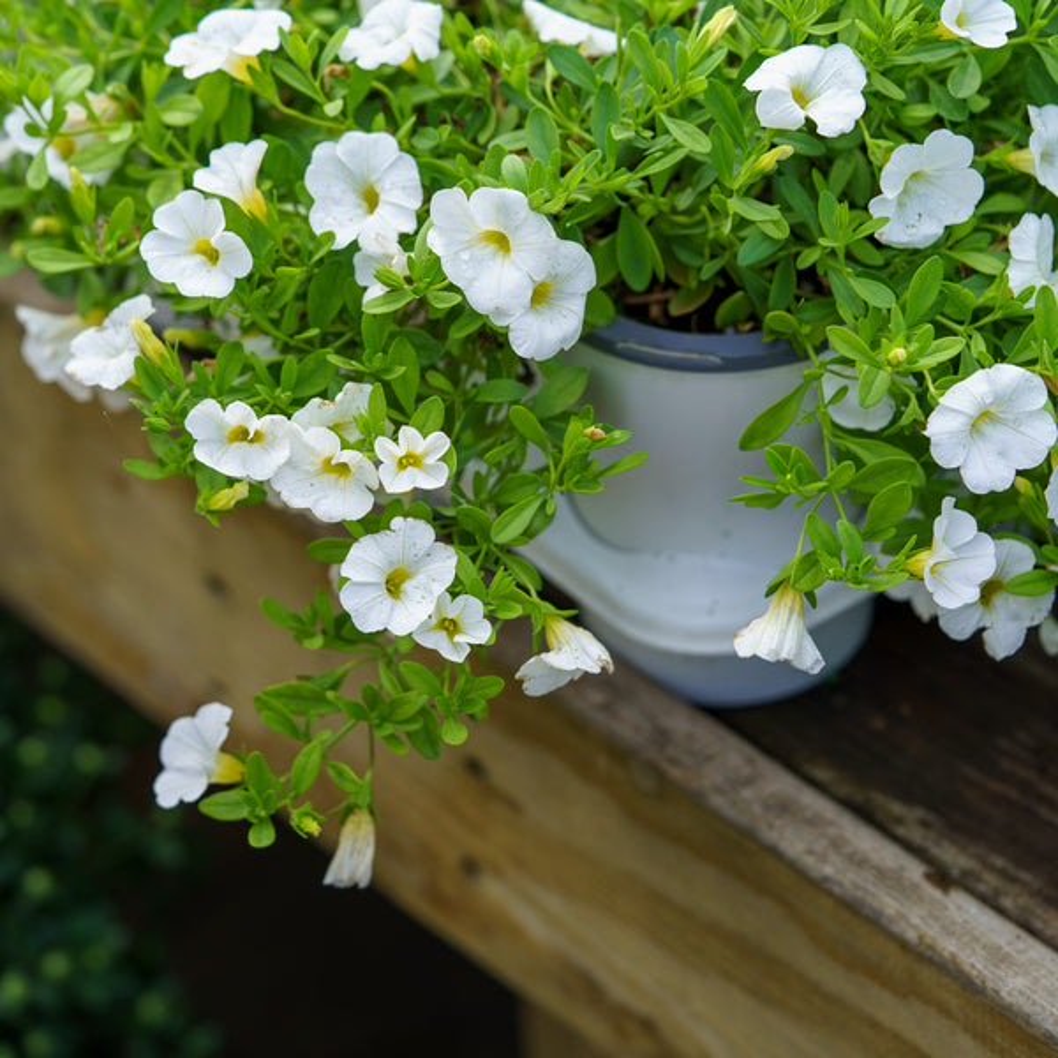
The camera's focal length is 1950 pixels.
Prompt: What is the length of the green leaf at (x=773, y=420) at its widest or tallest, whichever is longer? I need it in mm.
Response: Approximately 24 mm.

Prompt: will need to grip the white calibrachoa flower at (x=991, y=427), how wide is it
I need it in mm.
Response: About 31 mm.

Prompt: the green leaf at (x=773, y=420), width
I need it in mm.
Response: It's about 8 mm across.

